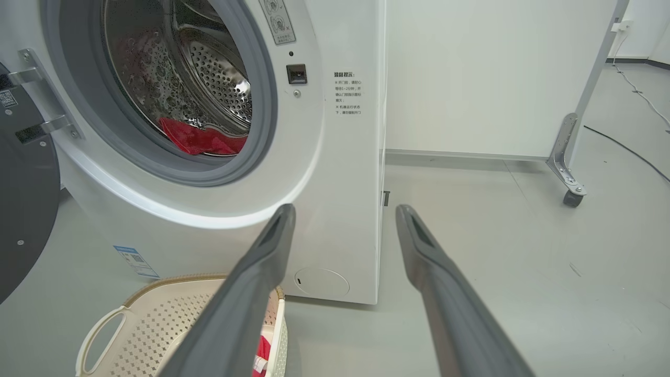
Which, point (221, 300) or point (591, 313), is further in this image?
point (591, 313)

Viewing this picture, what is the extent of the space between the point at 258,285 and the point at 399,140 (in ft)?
2.852

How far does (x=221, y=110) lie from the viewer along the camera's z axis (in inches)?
27.13

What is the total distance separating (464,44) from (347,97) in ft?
1.968

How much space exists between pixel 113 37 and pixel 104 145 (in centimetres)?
17.4

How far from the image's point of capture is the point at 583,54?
62.3cm

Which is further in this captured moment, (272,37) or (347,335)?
(347,335)

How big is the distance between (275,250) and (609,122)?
68.58 inches

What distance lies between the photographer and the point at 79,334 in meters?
0.516

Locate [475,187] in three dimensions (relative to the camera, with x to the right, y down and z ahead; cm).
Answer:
(45.9, -6.0, 83.3)

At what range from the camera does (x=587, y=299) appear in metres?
0.496

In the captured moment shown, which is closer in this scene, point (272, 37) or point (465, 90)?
point (272, 37)

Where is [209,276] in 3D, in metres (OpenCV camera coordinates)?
(-0.223, 0.127, 0.456)

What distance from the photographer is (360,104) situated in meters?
0.280

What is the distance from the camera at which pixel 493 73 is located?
27.38 inches

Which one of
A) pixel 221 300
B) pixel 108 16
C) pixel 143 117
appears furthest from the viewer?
pixel 143 117

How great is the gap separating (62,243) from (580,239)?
147.3 centimetres

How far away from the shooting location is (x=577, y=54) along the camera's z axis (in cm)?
62.6

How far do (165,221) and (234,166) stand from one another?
0.191 meters

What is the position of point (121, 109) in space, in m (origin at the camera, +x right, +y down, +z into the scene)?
(-0.356, -0.161, 0.418)

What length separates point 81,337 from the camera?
510 mm

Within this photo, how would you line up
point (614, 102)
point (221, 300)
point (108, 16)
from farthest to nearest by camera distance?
point (614, 102)
point (108, 16)
point (221, 300)

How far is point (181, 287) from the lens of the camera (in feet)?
1.514
